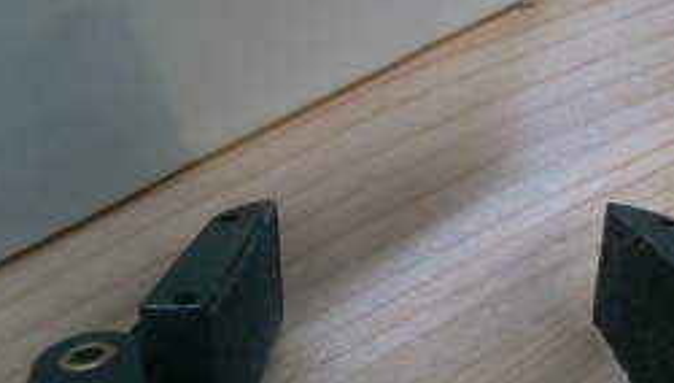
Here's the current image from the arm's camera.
How far is it from the point at (141, 79) over to the point at (640, 303)? Use inches. ~3.2 inches
Please tell me the depth of the point at (141, 79) as seen from the camera. Use inches. ~3.7 inches
Now determine: the point at (122, 68) or the point at (281, 66), which is farther from the camera? the point at (281, 66)
For the point at (432, 308) and the point at (640, 303), whose distance to the camera is larger? the point at (432, 308)
What's the distance from my viewpoint to the point at (559, 128)? Use inches. ~5.0 inches
Estimate the camera's range to the point at (494, 9). Use inches. ~5.4 inches
